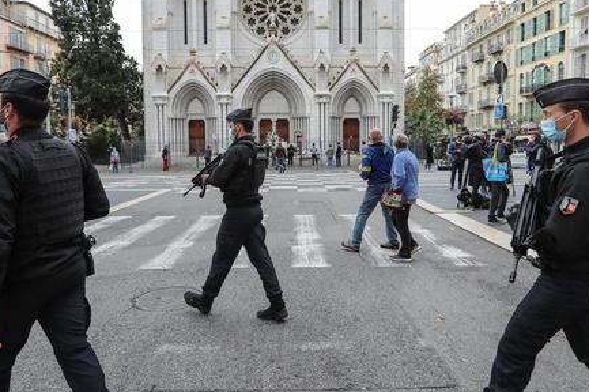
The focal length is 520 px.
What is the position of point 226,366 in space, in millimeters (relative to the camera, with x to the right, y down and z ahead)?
(-500, 1246, 3860)

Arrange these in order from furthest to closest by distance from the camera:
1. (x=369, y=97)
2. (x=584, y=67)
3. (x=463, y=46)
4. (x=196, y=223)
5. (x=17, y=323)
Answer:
1. (x=463, y=46)
2. (x=584, y=67)
3. (x=369, y=97)
4. (x=196, y=223)
5. (x=17, y=323)

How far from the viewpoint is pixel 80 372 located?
102 inches

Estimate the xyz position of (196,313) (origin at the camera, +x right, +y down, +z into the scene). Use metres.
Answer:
(-0.94, 1.13, 5.04)

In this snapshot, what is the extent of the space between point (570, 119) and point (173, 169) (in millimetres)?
33149

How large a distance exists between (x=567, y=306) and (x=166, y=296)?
13.6 feet

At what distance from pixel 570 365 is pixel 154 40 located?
120 feet

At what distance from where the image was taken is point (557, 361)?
395 cm

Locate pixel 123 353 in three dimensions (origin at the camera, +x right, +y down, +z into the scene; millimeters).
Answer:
(-1339, 1223, 4094)

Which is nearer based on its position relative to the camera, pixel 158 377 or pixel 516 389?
pixel 516 389

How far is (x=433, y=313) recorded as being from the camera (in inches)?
199

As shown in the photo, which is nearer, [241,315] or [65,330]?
[65,330]

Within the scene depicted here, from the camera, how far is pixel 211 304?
197 inches

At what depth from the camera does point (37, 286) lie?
254cm

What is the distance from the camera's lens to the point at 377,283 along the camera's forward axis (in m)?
6.14

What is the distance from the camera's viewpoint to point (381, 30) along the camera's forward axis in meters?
37.4

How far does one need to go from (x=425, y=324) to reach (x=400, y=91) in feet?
118

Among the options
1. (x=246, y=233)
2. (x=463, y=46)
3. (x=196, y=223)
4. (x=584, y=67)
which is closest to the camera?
(x=246, y=233)

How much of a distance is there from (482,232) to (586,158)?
7.28 m

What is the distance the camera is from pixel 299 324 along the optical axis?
4.77 meters

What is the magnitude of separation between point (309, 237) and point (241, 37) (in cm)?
3161

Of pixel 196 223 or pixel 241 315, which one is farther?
pixel 196 223

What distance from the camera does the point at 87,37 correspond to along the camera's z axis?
40.2 m
